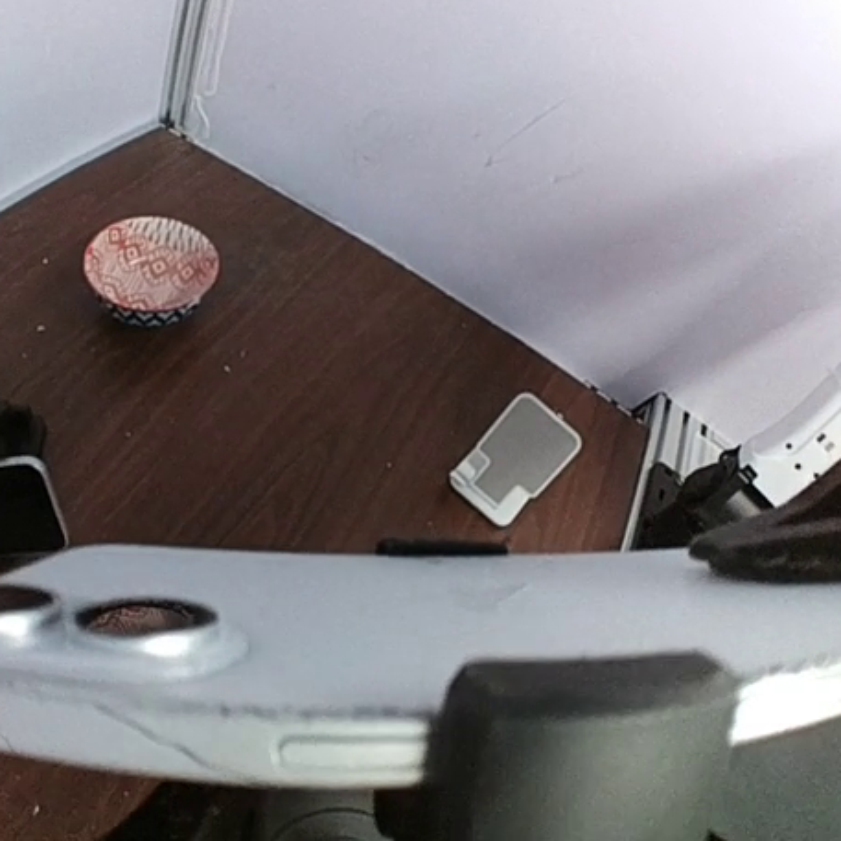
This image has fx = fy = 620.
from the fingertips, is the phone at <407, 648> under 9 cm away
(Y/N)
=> Y.
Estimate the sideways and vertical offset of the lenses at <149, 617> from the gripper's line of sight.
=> Needs 3 cm to the left and 4 cm up to point at the lenses at <149, 617>.
